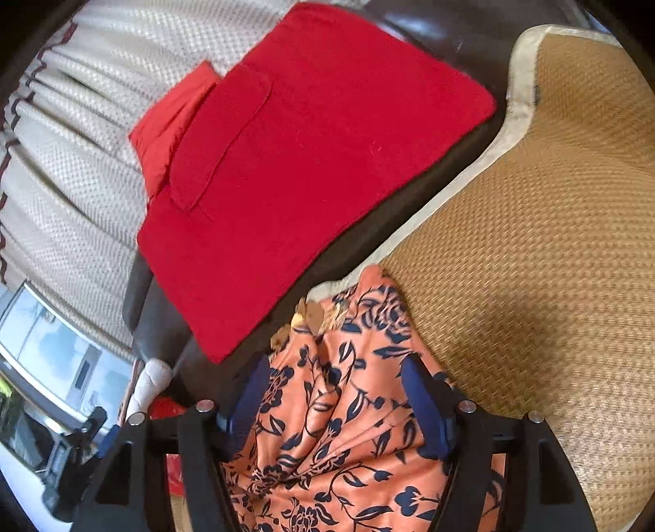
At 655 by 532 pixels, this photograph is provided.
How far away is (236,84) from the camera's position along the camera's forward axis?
1.316ft

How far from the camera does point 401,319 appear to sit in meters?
0.245

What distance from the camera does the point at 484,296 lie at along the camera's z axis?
20.0 centimetres

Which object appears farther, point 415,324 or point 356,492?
point 415,324

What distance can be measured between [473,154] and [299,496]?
53.5 centimetres

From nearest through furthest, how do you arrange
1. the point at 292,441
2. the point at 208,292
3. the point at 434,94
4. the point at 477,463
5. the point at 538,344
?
the point at 477,463 → the point at 538,344 → the point at 292,441 → the point at 434,94 → the point at 208,292

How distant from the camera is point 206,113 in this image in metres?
0.444

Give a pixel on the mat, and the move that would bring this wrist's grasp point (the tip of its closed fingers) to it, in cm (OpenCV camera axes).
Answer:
(532,245), offset (18.7, -7.5, 4.7)

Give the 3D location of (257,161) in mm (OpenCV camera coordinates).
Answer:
(-143, -246, 438)

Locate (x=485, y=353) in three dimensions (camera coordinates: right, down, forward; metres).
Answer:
(0.127, 0.055, 0.172)

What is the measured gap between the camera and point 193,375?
64.9cm

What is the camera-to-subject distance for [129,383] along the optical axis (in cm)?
53.9

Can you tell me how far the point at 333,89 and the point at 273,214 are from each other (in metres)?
0.267

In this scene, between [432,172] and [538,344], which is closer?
[538,344]

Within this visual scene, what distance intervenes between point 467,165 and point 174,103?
857 millimetres

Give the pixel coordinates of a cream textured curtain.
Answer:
(73, 172)

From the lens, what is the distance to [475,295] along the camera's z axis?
209 millimetres

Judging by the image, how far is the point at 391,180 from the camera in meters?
0.387

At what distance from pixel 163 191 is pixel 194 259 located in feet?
0.827
